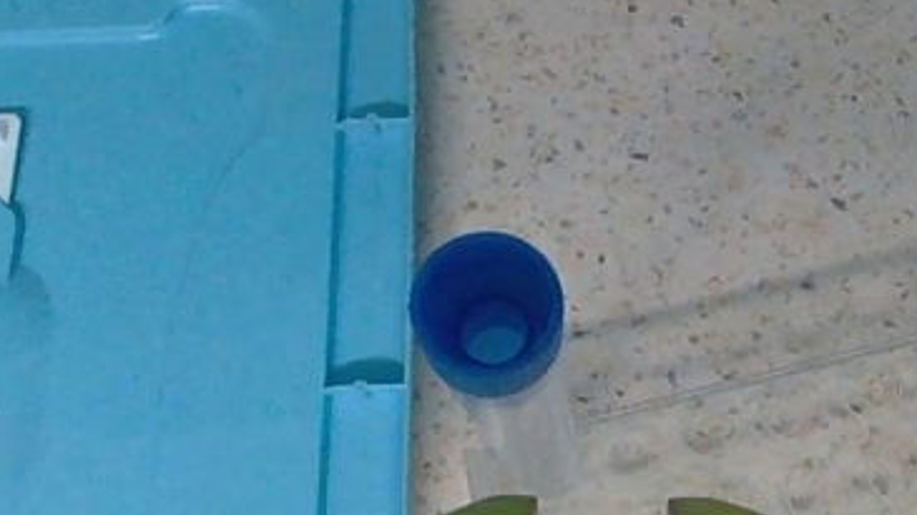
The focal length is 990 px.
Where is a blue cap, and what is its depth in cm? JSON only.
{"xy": [483, 297], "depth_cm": 10.1}
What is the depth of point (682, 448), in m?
0.251
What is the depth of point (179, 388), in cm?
25.2
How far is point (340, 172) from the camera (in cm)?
27.5
